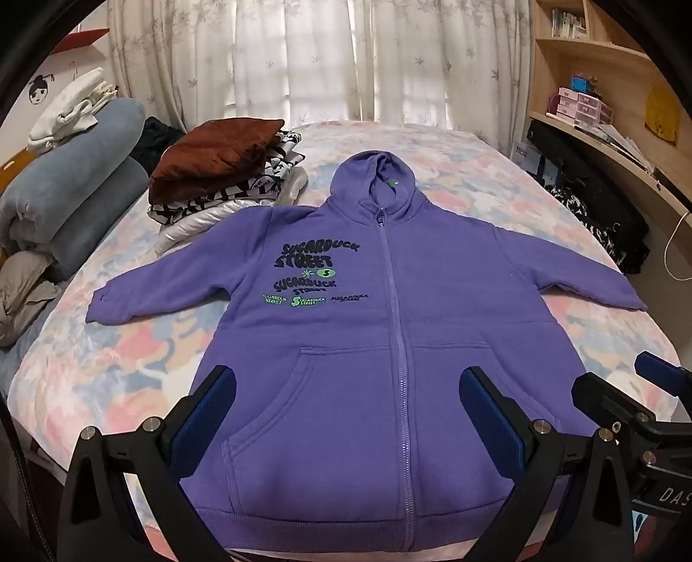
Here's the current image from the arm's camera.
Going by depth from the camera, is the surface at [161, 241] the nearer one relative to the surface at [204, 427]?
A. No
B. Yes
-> A. No
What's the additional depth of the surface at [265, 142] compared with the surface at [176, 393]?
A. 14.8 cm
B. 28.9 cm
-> A. 14.8 cm
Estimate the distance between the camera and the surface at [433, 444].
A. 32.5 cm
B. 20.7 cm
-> B. 20.7 cm
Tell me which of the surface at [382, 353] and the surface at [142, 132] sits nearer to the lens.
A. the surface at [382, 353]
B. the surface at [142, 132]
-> A. the surface at [382, 353]
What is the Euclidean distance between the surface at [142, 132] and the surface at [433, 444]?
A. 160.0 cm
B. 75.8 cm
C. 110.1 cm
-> A. 160.0 cm
